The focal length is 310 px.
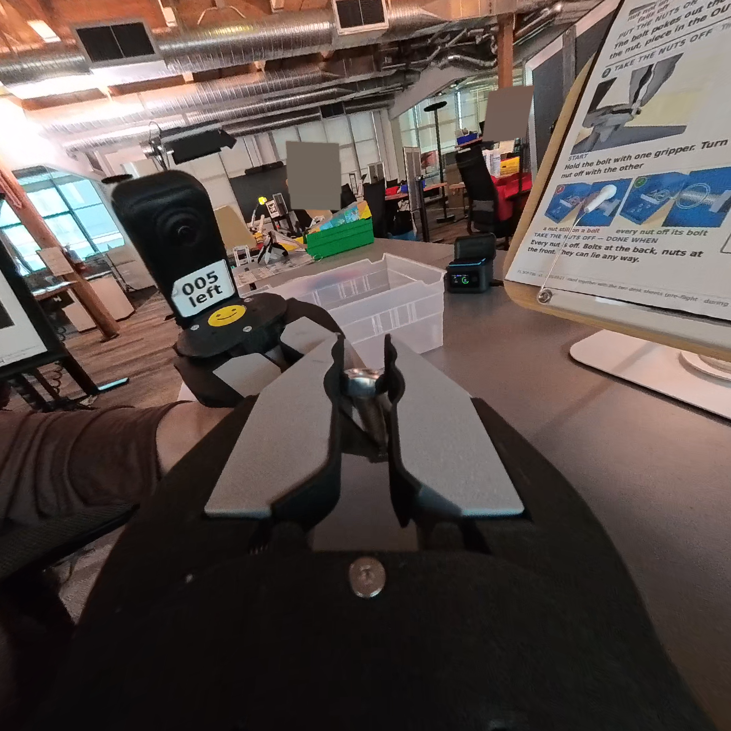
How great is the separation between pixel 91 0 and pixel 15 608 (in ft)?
17.93

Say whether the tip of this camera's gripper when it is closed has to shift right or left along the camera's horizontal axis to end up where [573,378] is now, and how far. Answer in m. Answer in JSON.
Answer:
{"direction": "right", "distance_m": 0.208}

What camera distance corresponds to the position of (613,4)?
508mm

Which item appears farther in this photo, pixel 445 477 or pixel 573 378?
pixel 573 378

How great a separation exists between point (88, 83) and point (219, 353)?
5187mm

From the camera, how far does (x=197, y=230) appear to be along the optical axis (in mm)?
176

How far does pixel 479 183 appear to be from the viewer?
2399mm

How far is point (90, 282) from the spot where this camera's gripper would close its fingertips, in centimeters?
629.9

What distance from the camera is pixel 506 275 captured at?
325mm

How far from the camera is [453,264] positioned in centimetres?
55.6

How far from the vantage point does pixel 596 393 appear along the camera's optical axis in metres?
0.28

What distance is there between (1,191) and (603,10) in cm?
550.6

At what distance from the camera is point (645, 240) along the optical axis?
0.729 feet

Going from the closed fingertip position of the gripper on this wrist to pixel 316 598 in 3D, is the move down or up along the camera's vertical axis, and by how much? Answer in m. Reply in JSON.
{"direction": "down", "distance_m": 0.049}

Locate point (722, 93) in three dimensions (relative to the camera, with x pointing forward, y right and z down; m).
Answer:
(0.195, 0.227, -0.173)

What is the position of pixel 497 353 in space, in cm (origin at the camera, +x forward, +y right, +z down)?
(37.4, 16.1, -1.4)

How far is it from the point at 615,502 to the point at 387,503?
5.89 inches

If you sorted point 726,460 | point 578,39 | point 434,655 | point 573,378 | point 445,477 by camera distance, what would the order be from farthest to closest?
1. point 578,39
2. point 573,378
3. point 726,460
4. point 445,477
5. point 434,655

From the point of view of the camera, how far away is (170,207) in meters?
0.16

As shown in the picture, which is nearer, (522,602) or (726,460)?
(522,602)

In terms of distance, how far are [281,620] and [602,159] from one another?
1.182 ft

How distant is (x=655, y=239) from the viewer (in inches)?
8.55

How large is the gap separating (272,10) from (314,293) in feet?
17.45

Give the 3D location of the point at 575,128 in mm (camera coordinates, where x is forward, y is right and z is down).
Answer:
(274, 188, -211)

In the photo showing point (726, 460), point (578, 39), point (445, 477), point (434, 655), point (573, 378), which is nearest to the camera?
point (434, 655)

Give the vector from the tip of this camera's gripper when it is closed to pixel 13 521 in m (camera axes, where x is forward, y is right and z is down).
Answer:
(0.158, -0.357, 0.172)

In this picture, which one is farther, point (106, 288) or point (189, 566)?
point (106, 288)
